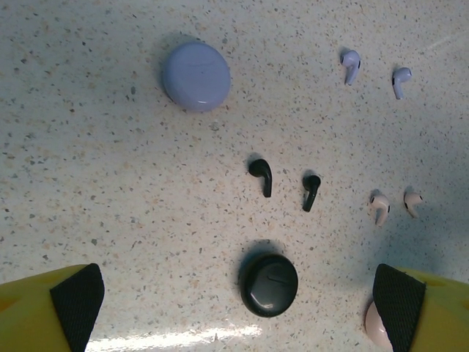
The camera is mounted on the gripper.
Depth relative to the camera, the lid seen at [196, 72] vs the earbud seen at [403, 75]: closer or farther?
(1) closer
(2) farther
1
Looking at the gripper camera image, is the lid wider than 3 centimetres?
(1) Yes
(2) No
1
Moving the lid toward the earbud: is that a move to the left or to the right in this view?
(1) left
(2) right
2
